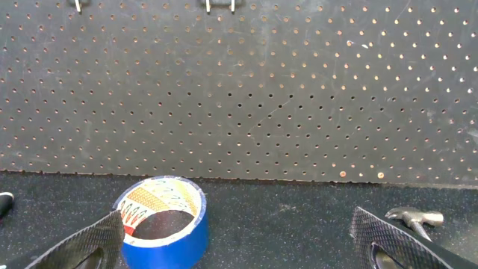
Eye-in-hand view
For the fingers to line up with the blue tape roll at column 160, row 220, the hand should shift 9.1 cm left.
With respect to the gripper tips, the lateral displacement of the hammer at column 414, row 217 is 18.7 cm right.
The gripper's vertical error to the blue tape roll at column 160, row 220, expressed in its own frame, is 14.4 cm down.
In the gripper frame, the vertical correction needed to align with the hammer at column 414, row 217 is 12.5 cm down.
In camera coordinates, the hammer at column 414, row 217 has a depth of 25.9 cm.
